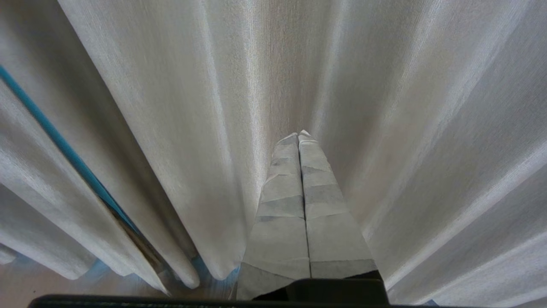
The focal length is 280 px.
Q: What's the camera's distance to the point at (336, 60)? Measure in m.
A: 0.142
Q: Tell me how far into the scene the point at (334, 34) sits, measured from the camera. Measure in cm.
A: 13.4
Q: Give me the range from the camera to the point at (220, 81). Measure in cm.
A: 15.0
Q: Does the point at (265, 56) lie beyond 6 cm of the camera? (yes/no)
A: yes
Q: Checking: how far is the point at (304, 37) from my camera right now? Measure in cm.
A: 13.5
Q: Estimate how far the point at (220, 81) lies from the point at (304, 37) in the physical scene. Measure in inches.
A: 2.0
